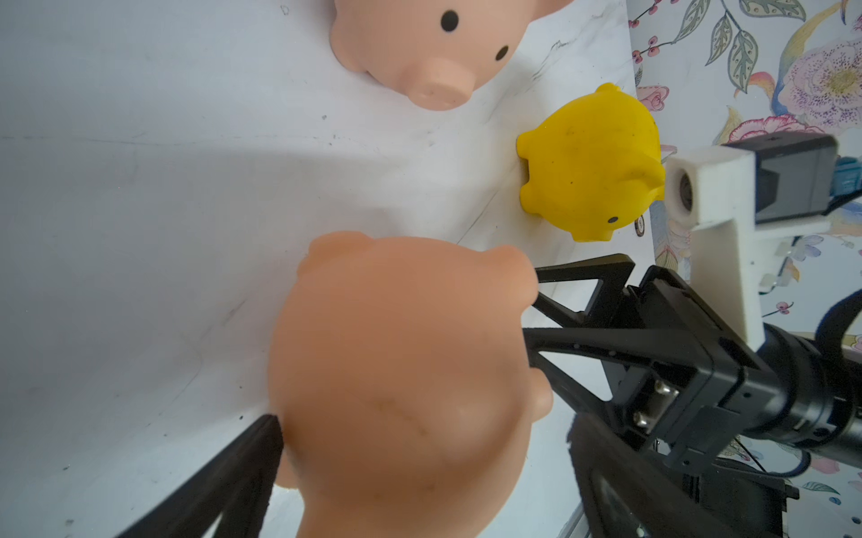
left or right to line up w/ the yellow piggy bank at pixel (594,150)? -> right
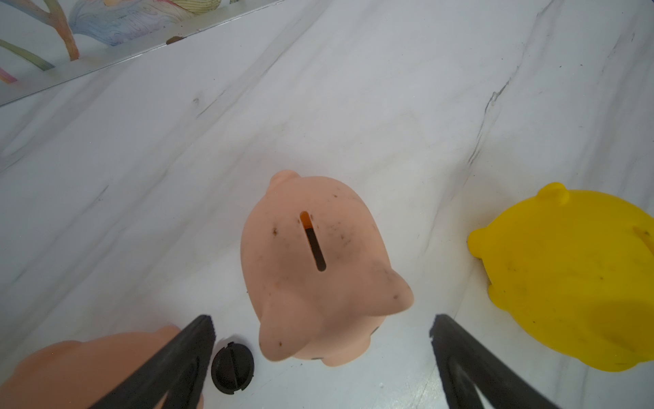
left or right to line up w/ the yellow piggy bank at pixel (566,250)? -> right
